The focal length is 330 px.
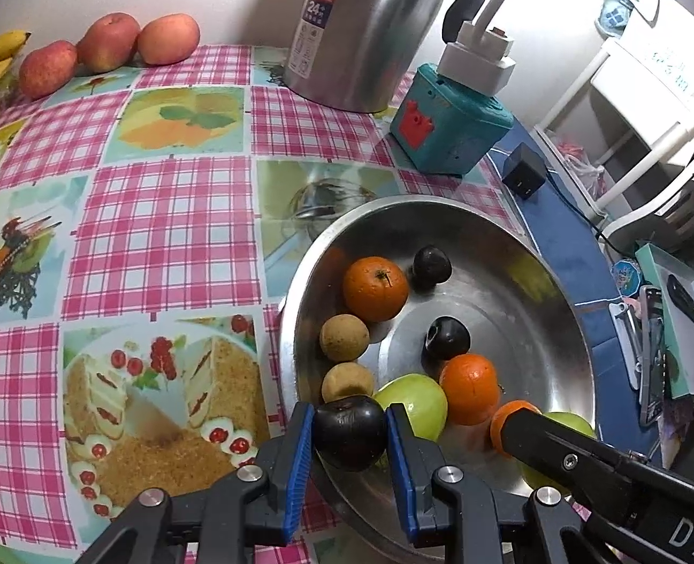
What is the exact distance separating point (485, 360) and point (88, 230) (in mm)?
252

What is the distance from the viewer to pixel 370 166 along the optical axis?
0.865 feet

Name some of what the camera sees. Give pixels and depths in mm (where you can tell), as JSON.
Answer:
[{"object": "steel thermos", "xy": [367, 28]}, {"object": "teal box", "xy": [447, 125], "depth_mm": 236}]

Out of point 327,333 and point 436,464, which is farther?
point 327,333

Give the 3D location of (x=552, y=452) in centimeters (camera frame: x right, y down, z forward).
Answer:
(7.0, 5.5, 8.3)

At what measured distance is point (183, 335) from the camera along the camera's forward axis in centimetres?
15.3

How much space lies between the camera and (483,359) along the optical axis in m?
0.162

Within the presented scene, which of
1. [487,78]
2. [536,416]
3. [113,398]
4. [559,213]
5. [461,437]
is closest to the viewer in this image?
[536,416]

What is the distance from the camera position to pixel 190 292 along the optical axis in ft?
0.544

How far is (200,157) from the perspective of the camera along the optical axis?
214mm

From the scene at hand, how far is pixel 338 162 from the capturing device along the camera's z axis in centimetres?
25.3

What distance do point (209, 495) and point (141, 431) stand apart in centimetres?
9.2

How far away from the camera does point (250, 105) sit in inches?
10.27

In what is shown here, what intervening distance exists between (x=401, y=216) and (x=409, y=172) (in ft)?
0.307

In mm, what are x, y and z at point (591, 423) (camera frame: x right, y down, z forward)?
(179, 95, 173)

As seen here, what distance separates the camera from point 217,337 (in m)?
0.159

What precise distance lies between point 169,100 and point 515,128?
1.638 feet

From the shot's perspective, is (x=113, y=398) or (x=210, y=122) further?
(x=210, y=122)
